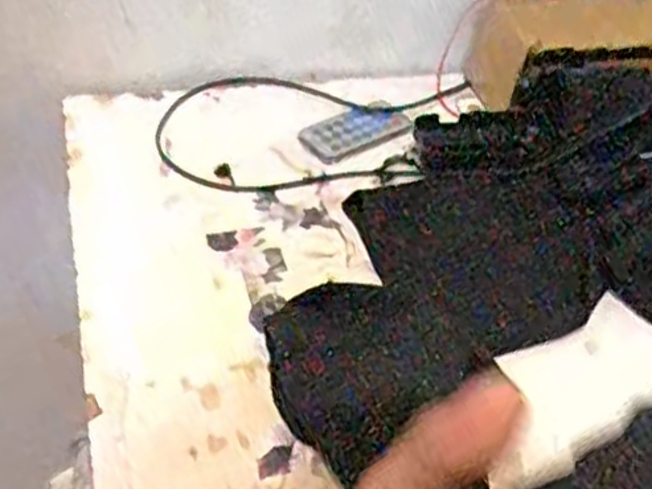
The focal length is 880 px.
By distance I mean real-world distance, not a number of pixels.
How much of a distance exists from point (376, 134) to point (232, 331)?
0.666 feet

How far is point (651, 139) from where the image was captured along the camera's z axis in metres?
0.616

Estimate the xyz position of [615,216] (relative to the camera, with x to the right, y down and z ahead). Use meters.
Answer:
(0.187, -0.018, 0.560)

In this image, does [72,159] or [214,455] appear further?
[72,159]

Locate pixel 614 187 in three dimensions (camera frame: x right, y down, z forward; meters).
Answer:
(0.193, -0.038, 0.580)

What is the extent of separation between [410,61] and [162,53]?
0.202 metres

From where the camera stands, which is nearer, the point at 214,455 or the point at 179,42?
the point at 214,455

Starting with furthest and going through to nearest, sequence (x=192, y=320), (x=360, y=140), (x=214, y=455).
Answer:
(x=360, y=140) > (x=192, y=320) > (x=214, y=455)

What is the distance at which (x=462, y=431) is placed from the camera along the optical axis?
0.201m

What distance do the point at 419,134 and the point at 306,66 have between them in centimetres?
11.6

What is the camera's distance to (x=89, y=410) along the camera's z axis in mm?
467

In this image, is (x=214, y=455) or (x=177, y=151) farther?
(x=177, y=151)

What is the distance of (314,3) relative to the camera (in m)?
0.624

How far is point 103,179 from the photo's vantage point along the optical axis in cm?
60.5

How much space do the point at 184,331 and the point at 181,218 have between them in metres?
0.097

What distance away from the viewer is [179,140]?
24.65 inches

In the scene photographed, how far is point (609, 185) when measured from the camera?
580 millimetres

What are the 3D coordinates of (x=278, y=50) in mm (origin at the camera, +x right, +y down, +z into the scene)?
(-36, -145, 658)

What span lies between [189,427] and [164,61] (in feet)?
0.932

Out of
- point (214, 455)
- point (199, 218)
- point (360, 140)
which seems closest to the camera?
point (214, 455)

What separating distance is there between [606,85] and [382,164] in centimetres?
17.2

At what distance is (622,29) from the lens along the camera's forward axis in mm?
653

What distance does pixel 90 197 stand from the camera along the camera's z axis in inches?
23.51
